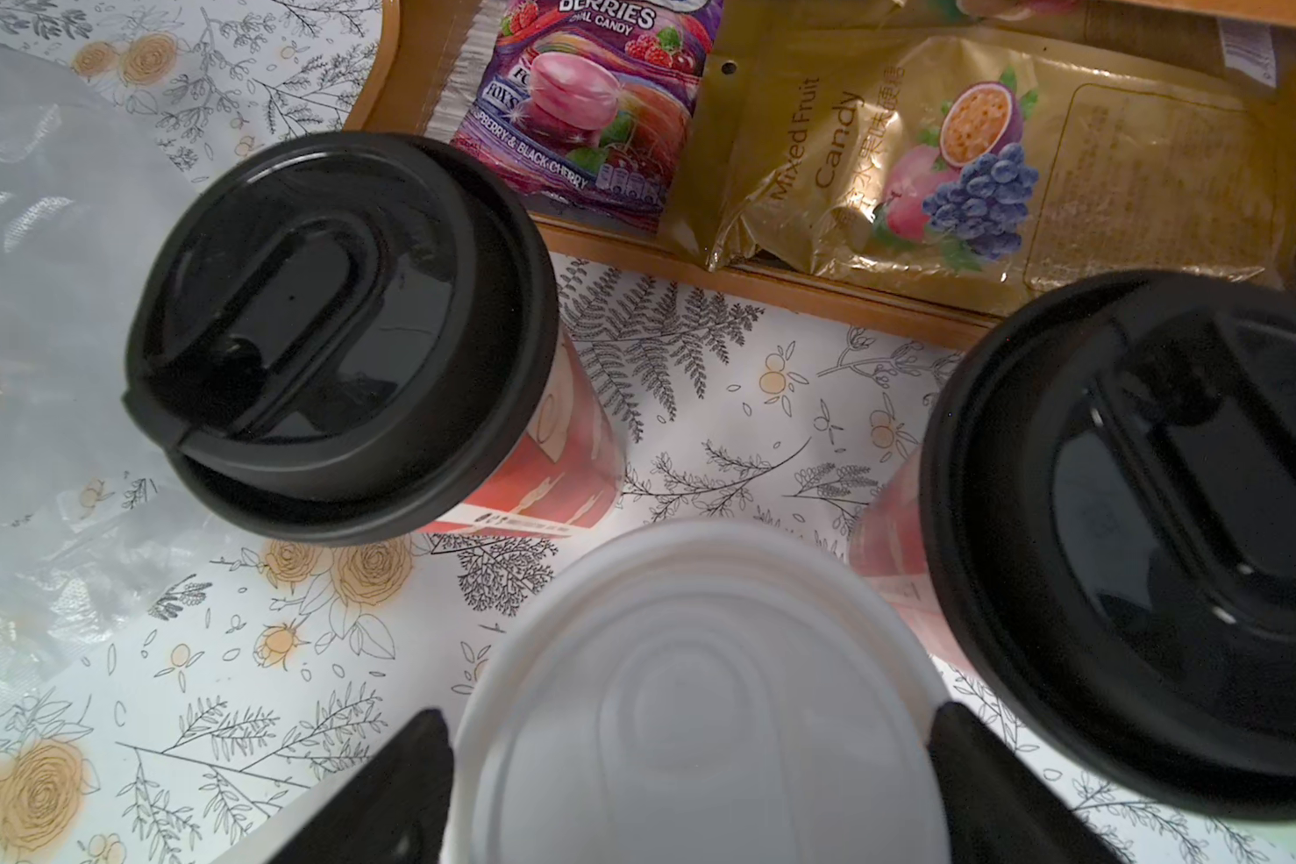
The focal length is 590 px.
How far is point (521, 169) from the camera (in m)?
0.303
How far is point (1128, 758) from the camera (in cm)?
9.5
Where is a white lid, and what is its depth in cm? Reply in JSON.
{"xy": [695, 774], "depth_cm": 8.1}
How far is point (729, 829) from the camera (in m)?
0.078
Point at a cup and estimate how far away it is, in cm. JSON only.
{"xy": [362, 393], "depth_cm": 11.2}
